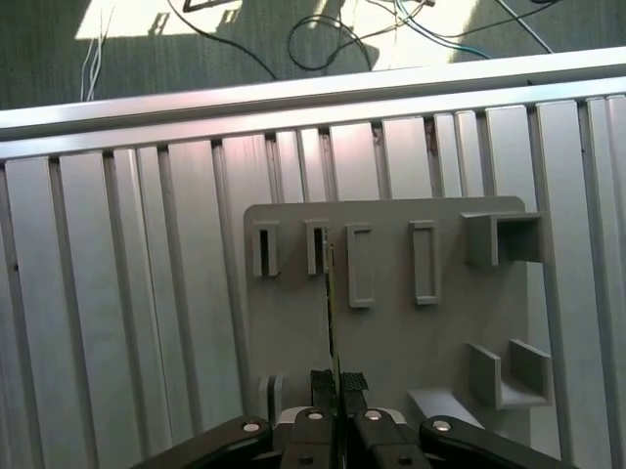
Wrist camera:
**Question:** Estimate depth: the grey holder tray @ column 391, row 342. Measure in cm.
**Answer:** 28.1

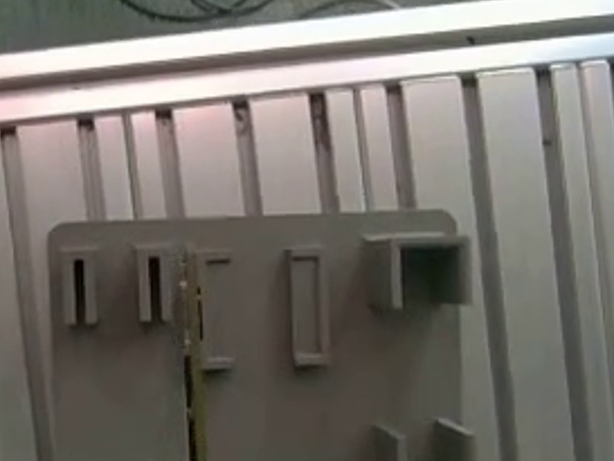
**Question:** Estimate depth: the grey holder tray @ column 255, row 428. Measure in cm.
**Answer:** 44.6

